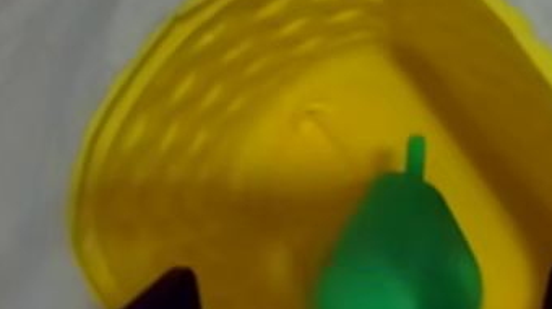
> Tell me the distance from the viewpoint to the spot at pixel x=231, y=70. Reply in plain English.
In camera coordinates, the spot at pixel x=231, y=70 has a depth of 30.0 cm.
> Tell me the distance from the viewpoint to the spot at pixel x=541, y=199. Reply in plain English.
In camera coordinates, the spot at pixel x=541, y=199 has a depth of 27.6 cm.
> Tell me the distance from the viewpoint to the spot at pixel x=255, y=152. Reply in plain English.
In camera coordinates, the spot at pixel x=255, y=152 has a depth of 34.8 cm.
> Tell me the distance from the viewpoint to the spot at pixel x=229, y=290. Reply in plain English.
In camera coordinates, the spot at pixel x=229, y=290 has a depth of 31.3 cm.
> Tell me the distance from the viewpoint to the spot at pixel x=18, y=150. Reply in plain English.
In camera coordinates, the spot at pixel x=18, y=150 has a depth of 42.5 cm.
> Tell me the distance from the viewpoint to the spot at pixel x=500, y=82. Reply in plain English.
In camera coordinates, the spot at pixel x=500, y=82 has a depth of 23.5 cm.
